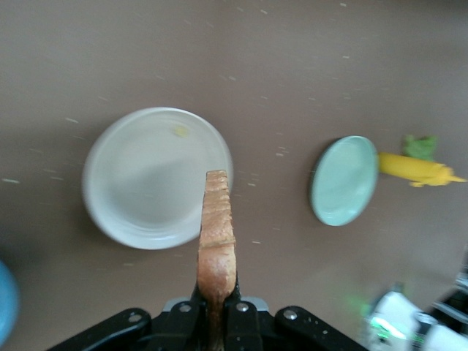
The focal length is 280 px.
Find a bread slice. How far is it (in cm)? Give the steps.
Location: (216, 270)
Opposite edges: (198, 260), (235, 260)
Apparent span = 235 - 198 = 37 px
True span: about 1.7 cm
Depth = focal length * true span / apparent span = 280 * 1.7 / 37 = 12.9 cm
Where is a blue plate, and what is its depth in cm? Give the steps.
Location: (346, 172)
Opposite edges: (327, 224), (362, 136)
Apparent span = sqrt((362 - 327)^2 + (224 - 136)^2) = 95 px
True span: about 19.9 cm
Depth = focal length * true span / apparent span = 280 * 19.9 / 95 = 58.7 cm
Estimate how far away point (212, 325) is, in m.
0.126
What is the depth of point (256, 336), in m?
0.091
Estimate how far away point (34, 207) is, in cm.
33.1
